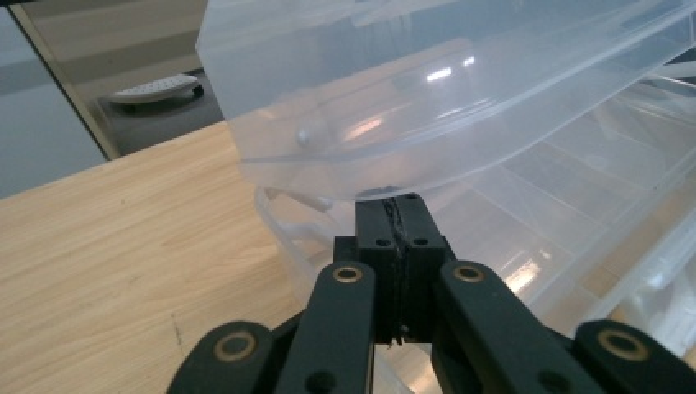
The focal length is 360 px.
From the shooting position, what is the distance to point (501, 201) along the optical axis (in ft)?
1.152

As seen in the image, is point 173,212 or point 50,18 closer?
point 173,212

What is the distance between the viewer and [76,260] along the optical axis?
325mm

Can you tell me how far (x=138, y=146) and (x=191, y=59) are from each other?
1.609 feet

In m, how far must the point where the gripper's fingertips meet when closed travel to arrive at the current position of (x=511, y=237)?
0.250

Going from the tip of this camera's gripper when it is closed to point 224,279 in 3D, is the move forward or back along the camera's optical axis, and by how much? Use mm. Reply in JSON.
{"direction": "forward", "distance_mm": 189}

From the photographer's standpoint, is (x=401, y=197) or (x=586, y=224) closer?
(x=401, y=197)

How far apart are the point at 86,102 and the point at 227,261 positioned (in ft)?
4.018

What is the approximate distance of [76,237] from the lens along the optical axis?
34.6 centimetres

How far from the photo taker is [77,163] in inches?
49.21

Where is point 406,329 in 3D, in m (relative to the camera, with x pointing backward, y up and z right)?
(-0.084, -0.031, 0.014)

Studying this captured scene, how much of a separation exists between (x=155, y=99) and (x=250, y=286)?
175.1 cm

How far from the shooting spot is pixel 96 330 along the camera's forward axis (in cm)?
27.3

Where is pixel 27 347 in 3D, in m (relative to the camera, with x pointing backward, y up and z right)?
(-0.266, -0.113, -0.242)

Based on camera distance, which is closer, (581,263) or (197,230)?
(581,263)

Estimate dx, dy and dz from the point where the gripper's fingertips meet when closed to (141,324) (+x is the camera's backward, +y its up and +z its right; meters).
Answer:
(-0.163, -0.092, -0.171)

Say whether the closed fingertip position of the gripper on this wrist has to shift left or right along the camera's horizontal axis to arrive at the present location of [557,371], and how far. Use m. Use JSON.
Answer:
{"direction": "right", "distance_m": 0.019}

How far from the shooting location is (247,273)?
0.306 metres

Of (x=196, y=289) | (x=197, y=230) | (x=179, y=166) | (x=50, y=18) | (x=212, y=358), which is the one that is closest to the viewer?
(x=212, y=358)

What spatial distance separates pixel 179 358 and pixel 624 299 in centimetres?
32.7

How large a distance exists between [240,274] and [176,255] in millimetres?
68

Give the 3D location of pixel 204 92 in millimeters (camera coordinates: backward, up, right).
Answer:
(-1872, 549, -762)

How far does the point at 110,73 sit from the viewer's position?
118.7cm

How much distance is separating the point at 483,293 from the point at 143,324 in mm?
291

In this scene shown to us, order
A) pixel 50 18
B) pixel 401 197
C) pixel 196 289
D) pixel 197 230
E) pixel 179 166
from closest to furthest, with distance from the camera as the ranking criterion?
pixel 401 197, pixel 196 289, pixel 197 230, pixel 179 166, pixel 50 18

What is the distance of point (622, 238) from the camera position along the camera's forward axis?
31.8cm

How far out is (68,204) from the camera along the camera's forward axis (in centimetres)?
38.1
